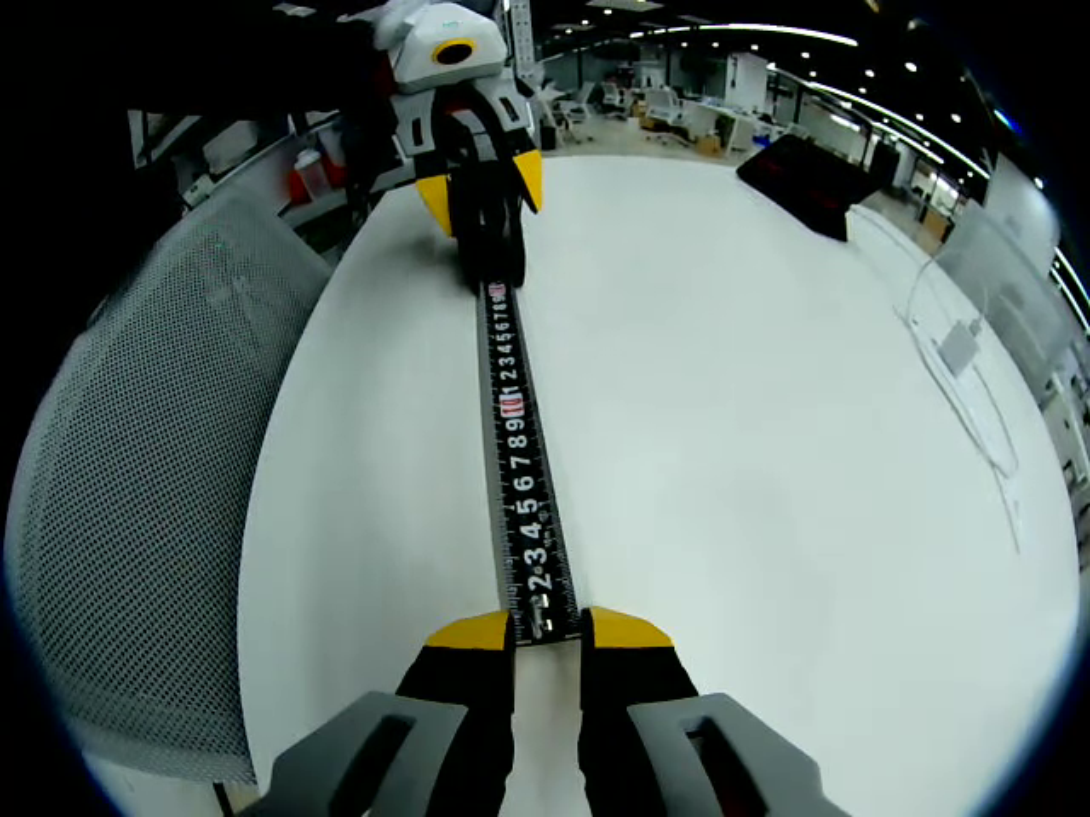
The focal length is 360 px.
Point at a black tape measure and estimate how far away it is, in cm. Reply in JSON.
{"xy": [542, 605], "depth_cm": 11.5}
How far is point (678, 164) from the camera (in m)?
0.406
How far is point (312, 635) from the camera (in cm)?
11.9
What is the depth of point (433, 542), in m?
0.143
